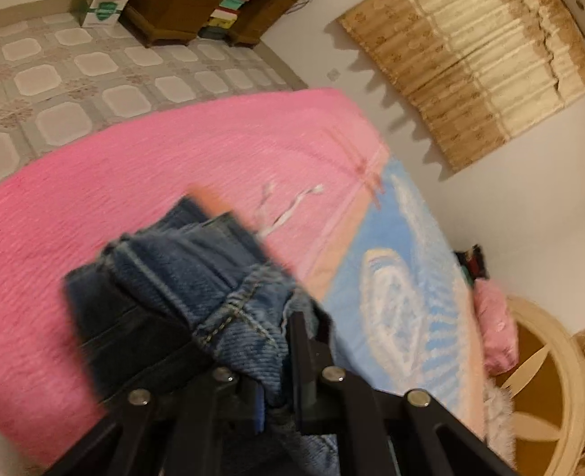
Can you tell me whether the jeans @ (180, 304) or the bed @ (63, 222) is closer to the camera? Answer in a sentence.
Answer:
Between the jeans @ (180, 304) and the bed @ (63, 222), the one that comes first in depth is the jeans.
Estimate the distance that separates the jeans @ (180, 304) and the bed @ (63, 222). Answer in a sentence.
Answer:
The straight-line distance between the jeans @ (180, 304) and the bed @ (63, 222) is 0.200 meters.
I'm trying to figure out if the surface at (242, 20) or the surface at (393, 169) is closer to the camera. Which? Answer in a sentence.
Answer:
Of the surface at (242, 20) and the surface at (393, 169), nearest the camera position is the surface at (393, 169).
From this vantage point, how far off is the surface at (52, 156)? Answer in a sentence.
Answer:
Judging by eye, the surface at (52, 156) is 0.208 meters from the camera.
